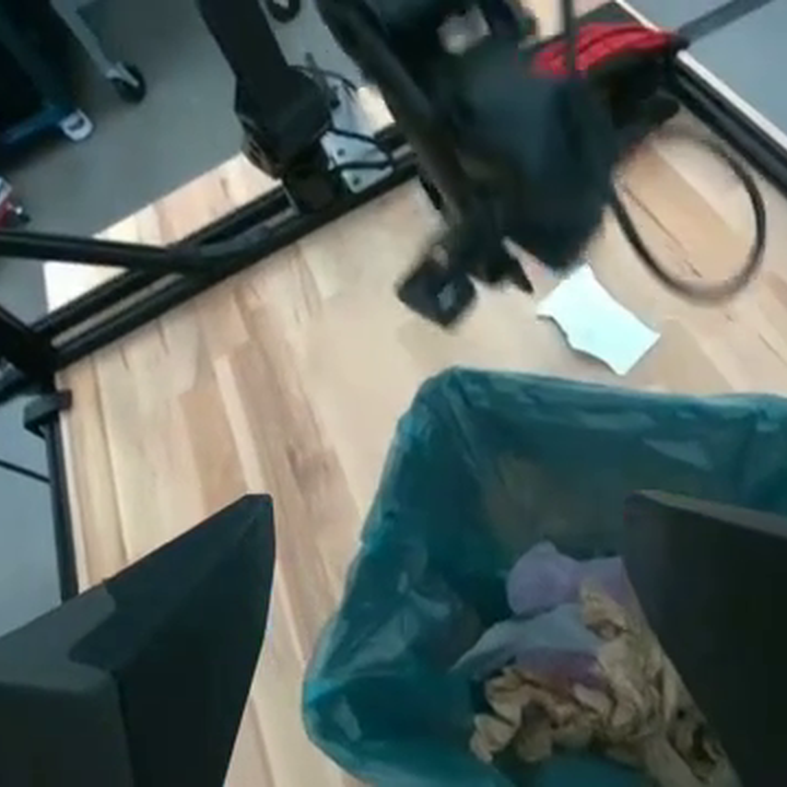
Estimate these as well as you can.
From this photo, how wide is the white paper scrap in cm? A rough figure will do. Number only.
6
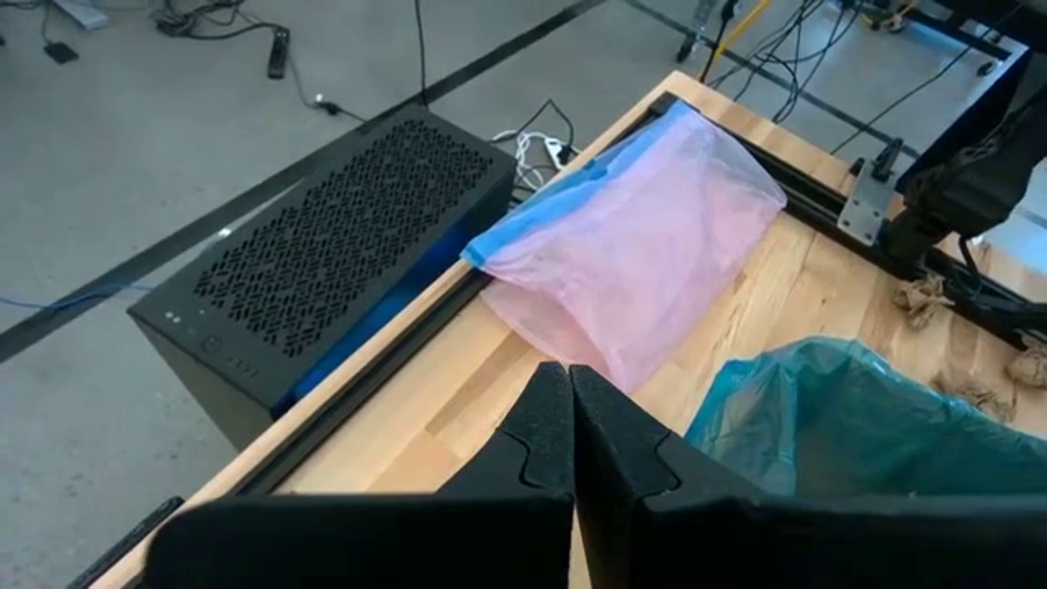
From this photo, how wide is the bag at column 615, row 254 in cm? A rough figure will do. Number only.
22
